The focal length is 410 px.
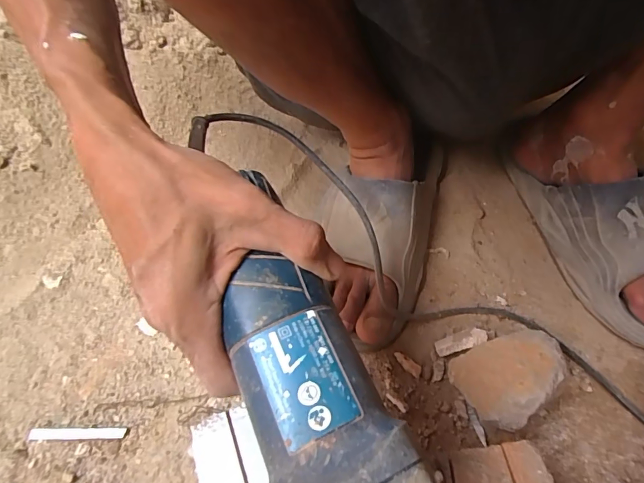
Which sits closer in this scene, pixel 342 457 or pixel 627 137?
pixel 342 457

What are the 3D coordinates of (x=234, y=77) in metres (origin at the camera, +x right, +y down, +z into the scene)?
(-0.113, -0.217, 0.559)

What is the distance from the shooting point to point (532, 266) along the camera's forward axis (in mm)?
416

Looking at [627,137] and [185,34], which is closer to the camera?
[627,137]

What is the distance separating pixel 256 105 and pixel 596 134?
401 mm

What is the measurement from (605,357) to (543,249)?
0.12m

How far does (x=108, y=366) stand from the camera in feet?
1.25

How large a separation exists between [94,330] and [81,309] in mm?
29

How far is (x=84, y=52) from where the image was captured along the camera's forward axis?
0.26 m

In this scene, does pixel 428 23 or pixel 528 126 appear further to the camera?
pixel 528 126

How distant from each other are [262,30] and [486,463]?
0.941 feet

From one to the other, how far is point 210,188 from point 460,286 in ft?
0.95

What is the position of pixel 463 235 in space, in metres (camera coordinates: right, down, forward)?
(0.159, -0.006, 0.442)

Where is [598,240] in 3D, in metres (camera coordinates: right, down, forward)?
(0.262, -0.001, 0.361)

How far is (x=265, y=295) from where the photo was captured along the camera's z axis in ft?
0.70

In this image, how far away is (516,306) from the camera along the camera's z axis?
0.40m

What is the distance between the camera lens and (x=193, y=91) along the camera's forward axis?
54.7 centimetres

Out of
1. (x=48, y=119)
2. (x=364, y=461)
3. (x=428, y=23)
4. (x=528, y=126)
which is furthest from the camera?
(x=48, y=119)

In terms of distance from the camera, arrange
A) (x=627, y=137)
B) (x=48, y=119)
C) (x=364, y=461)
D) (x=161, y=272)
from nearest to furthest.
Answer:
(x=364, y=461) → (x=161, y=272) → (x=627, y=137) → (x=48, y=119)

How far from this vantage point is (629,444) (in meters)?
0.30

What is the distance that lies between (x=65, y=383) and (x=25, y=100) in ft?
1.05

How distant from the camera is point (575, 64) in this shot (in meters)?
0.34

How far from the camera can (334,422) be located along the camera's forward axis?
0.18m
